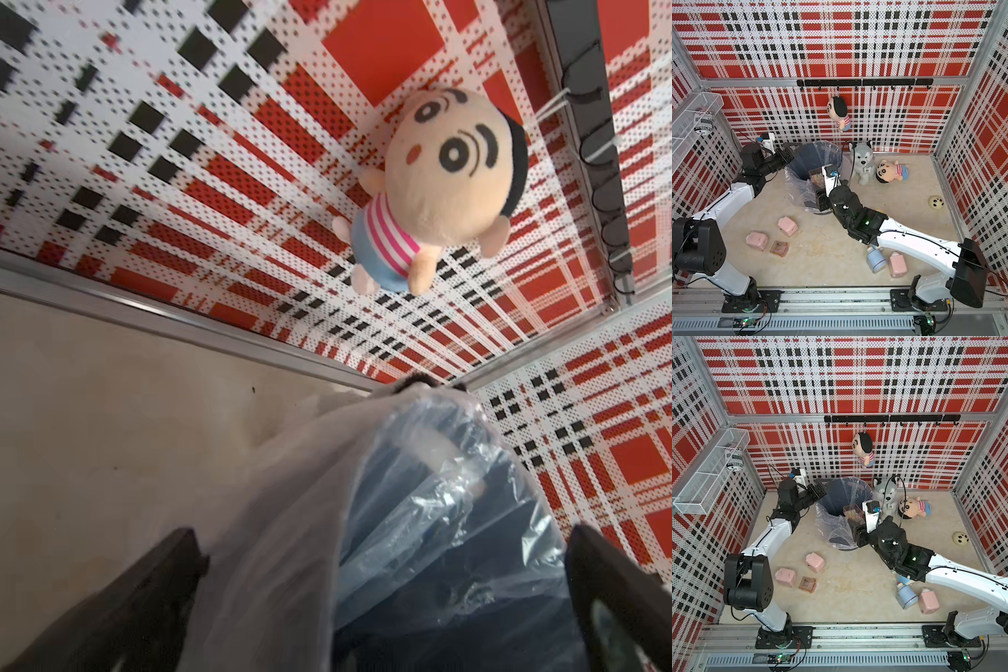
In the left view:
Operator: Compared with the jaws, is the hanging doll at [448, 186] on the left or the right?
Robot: right
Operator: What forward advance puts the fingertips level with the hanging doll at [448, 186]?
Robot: 227 mm
